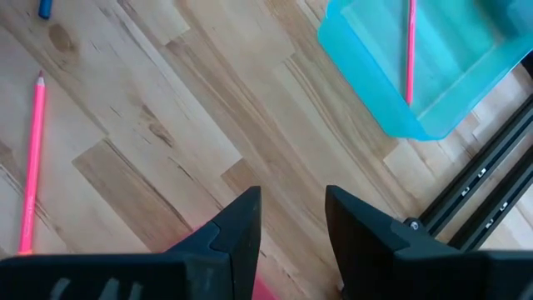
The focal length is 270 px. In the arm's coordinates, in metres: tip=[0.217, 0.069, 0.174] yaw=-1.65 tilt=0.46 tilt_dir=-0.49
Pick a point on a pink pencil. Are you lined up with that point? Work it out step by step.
Pink pencil: at (34, 155)
Where the gripper would land: (248, 177)
Gap right in the image ≈ -0.200 m
Gap up in the image ≈ 0.022 m
Image right, in the arm's axes = (cos(yaw), sin(yaw)) = (cos(-1.65), sin(-1.65)) = (-0.079, -0.997)
Image up, in the arm's axes = (-sin(yaw), cos(yaw)) = (0.997, -0.079)
Move = gap right × image right + gap up × image up = -0.200 × (-0.079, -0.997) + 0.022 × (0.997, -0.079) = (0.038, 0.198) m
Goal = tip + move = (0.217, 0.069) + (0.038, 0.198) = (0.255, 0.267) m
Distance to move = √(0.038² + 0.198²) = 0.202 m
Lined up (within 0.02 m)? 0.202 ≥ 0.02, so no
